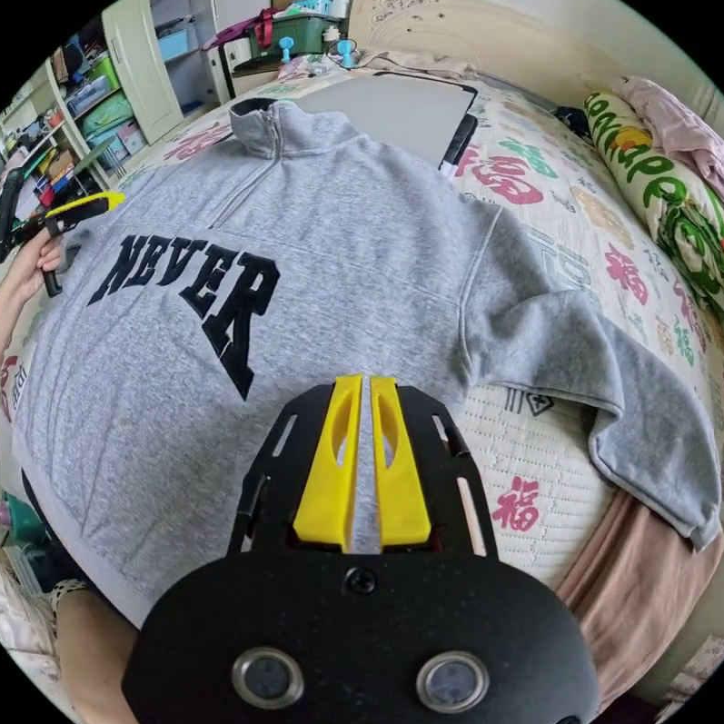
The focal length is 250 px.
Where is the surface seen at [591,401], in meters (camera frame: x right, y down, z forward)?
(0.274, 0.040, 0.226)

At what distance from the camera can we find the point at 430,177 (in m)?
0.414

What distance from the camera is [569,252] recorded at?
40.1cm

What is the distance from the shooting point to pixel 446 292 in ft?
1.072

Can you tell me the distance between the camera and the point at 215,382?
0.272m

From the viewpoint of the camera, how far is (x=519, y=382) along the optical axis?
0.282m

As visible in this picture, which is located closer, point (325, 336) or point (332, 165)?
point (325, 336)

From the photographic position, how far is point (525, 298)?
1.019 feet

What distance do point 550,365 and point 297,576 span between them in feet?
1.115

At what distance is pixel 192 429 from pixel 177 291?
0.209 metres

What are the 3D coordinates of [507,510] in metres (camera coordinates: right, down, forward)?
(0.181, 0.179, 0.248)

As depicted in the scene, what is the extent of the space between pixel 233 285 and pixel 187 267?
107 mm

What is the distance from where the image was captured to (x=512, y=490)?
0.845 feet

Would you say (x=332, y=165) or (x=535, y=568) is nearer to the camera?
(x=535, y=568)

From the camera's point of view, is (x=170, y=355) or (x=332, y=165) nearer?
(x=170, y=355)

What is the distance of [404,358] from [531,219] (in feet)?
1.468

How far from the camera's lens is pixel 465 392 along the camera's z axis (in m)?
0.274

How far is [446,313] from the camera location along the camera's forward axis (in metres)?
0.315

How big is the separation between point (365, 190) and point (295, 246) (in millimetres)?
170

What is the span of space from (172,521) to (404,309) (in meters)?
0.392

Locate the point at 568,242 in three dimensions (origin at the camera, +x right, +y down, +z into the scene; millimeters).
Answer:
(443, -272, 414)
